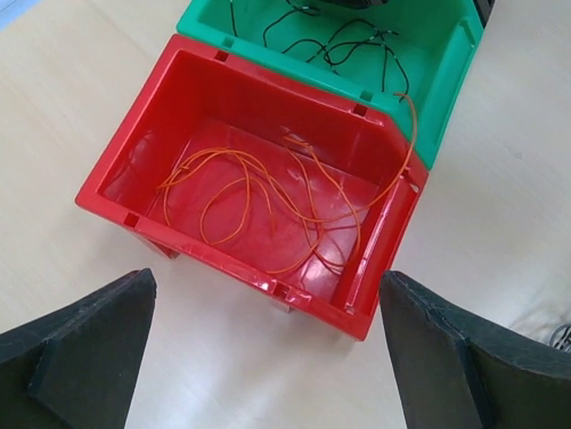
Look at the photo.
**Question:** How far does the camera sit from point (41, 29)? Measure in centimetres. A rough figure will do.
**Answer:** 37

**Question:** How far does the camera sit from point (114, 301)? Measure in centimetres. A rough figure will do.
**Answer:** 12

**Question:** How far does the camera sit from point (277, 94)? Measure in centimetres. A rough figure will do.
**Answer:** 27

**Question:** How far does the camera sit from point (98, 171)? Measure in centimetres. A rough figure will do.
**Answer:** 25

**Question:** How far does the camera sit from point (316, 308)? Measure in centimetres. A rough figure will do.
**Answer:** 24

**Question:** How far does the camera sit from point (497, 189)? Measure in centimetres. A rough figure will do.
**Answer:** 32

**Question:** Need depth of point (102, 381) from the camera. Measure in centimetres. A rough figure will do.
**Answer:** 11

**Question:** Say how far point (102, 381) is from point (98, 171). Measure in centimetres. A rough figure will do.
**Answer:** 16

